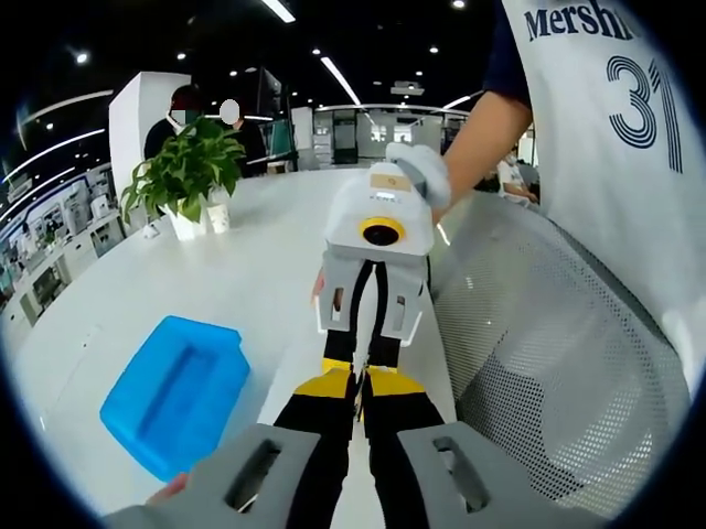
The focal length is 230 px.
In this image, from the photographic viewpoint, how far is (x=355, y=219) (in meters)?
0.138

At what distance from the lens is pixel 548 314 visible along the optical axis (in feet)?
0.531

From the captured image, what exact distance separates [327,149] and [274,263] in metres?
5.488

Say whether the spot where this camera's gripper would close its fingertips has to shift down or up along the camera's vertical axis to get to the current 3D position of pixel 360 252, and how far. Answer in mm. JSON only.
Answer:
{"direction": "up", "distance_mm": 70}

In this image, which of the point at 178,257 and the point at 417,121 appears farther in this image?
the point at 417,121

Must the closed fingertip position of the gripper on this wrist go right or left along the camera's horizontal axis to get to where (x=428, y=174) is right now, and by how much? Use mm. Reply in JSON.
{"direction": "right", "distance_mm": 45}

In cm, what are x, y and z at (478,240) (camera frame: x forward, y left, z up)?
(28.5, -16.5, 3.6)

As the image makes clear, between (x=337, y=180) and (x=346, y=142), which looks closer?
(x=337, y=180)

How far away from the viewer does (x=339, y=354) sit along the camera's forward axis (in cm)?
15.9

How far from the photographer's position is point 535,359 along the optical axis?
159 mm

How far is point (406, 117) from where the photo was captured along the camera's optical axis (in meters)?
4.623

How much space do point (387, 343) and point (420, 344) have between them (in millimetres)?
108

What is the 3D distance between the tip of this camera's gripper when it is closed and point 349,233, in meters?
0.088

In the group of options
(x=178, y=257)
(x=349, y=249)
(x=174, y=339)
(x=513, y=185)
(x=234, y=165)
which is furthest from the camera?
(x=513, y=185)

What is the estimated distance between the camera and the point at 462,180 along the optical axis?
0.823 ft

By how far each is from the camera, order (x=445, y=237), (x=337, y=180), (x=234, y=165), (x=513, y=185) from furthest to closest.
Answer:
1. (x=513, y=185)
2. (x=337, y=180)
3. (x=234, y=165)
4. (x=445, y=237)

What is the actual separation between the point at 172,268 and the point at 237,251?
0.175m

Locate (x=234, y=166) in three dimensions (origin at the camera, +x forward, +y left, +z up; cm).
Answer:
(53.7, 33.6, 27.7)

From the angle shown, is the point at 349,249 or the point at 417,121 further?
the point at 417,121

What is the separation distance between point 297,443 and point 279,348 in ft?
0.712

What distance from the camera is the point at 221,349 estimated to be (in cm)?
21.5

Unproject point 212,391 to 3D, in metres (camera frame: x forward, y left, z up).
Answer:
(0.149, 0.122, -0.105)

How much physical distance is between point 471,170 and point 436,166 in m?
0.144

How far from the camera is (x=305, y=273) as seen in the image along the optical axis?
1.276ft

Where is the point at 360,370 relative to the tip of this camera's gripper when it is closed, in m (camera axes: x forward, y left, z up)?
(0.107, 0.000, -0.047)

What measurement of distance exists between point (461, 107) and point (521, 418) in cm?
637.7

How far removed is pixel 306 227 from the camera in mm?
582
